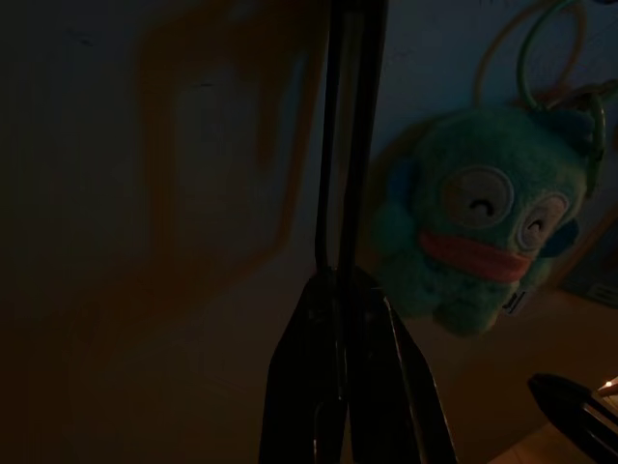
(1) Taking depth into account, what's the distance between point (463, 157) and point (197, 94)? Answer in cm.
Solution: Approximately 9.1 centimetres
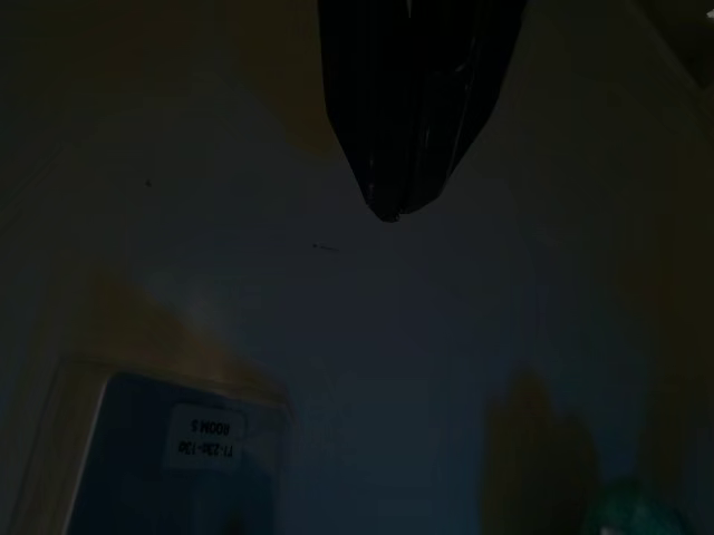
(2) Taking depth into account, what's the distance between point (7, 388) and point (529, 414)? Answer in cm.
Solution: Approximately 17.7 centimetres
